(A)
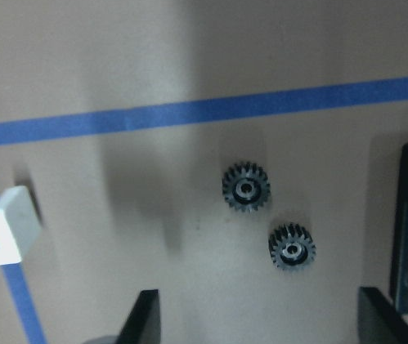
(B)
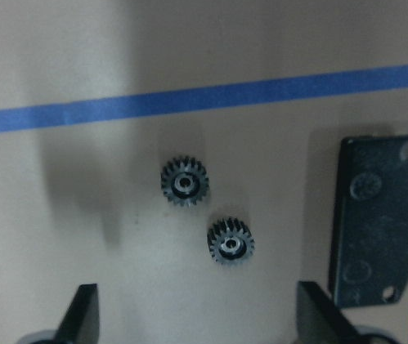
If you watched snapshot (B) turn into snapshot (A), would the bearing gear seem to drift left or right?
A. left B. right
B
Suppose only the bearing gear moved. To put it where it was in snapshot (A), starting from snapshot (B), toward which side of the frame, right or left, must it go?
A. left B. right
B
